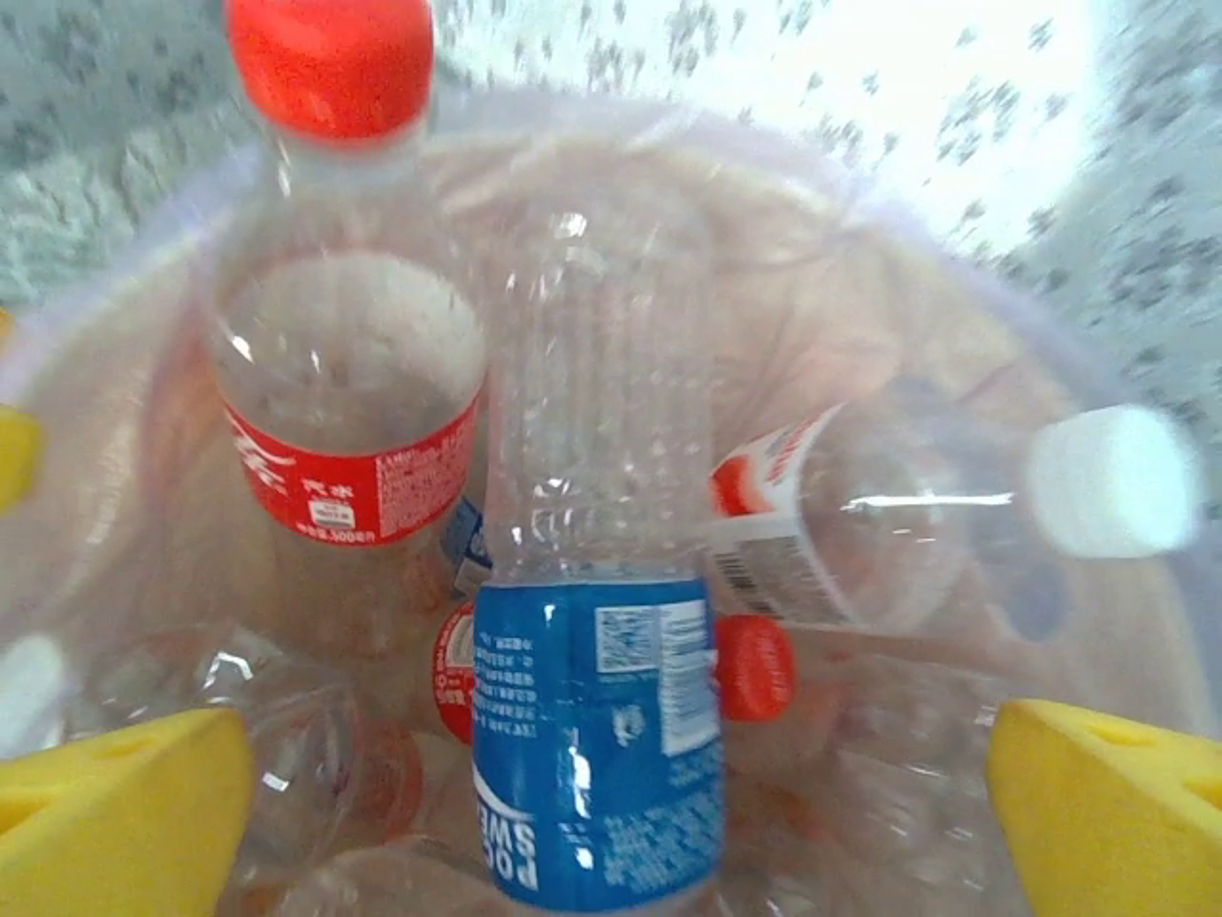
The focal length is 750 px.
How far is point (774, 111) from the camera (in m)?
0.450
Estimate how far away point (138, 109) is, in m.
0.570
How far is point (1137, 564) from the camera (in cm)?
19.9
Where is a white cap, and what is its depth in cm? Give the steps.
Location: (1114, 472)
Edges: (1100, 409), (1129, 557)
Apparent size = √((1129 − 1100)² + (557 − 409)²) = 151 px
Physical size ≈ 3.2 cm
Depth = focal length × physical size / apparent size = 750 × 3.2 / 151 = 15.9 cm
